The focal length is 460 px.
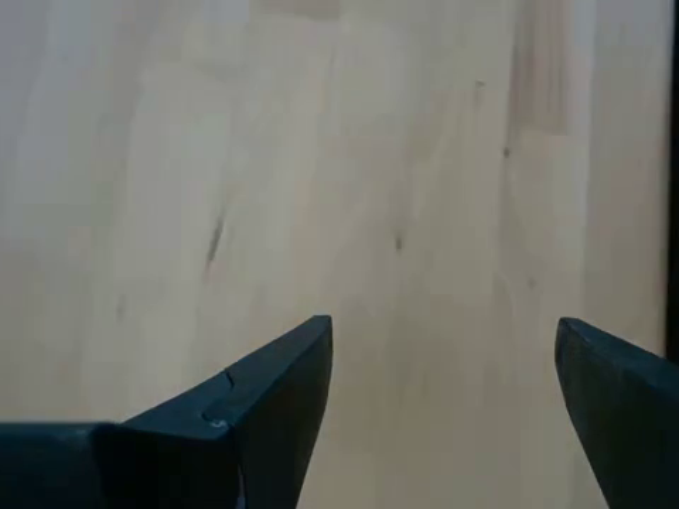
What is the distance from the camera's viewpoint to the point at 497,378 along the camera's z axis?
0.220 m

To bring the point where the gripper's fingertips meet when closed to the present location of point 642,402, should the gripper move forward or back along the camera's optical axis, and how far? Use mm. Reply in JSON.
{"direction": "back", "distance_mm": 47}

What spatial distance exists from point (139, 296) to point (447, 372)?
150 millimetres

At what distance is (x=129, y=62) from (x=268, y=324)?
145 millimetres

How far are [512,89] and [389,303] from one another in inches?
5.23

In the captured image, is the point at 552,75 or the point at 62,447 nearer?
the point at 62,447

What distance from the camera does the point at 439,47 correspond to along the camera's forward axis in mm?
240

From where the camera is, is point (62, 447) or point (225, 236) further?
point (225, 236)

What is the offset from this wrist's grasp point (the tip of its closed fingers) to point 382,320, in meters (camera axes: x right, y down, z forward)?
(-0.001, 0.012, 0.115)

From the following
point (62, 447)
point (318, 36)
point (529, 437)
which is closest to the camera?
point (62, 447)

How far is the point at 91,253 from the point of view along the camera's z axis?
0.738 ft

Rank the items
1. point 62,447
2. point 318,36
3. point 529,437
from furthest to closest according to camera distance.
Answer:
point 318,36 → point 529,437 → point 62,447

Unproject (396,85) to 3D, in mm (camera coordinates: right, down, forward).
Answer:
(30, -88, 237)

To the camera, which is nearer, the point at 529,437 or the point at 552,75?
the point at 529,437

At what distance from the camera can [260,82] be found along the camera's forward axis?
236 mm

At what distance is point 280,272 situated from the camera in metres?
0.225

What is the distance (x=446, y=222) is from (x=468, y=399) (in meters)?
0.089

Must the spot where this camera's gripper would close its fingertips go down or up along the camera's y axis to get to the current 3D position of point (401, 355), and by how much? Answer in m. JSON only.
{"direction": "down", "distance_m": 0.029}

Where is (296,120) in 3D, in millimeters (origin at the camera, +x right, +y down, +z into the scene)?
(-21, -67, 234)

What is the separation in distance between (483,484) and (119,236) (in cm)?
21.0

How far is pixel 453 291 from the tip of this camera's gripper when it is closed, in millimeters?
123

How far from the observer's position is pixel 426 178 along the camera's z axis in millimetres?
232

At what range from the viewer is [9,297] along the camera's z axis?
0.728 feet

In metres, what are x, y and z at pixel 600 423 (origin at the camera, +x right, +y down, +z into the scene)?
(0.043, 0.028, 0.070)

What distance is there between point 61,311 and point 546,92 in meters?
0.265

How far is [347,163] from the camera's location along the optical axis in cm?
23.2

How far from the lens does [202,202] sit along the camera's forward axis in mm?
228
